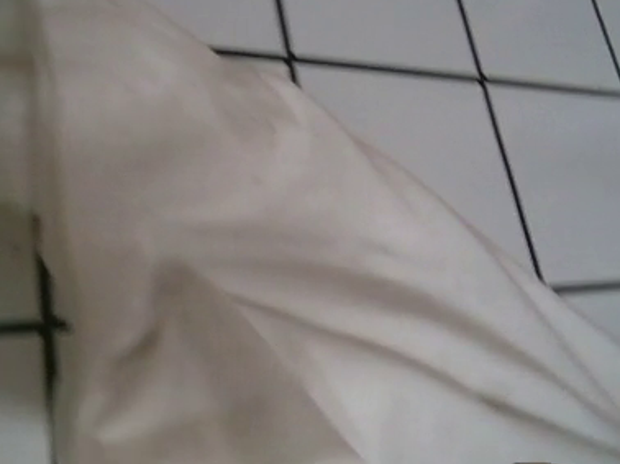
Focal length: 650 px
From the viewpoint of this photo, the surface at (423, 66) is 29 centimetres away.
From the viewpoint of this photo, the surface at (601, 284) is 30 centimetres away.
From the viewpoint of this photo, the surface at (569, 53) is 35 centimetres away.
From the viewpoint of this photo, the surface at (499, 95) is 31 centimetres away.
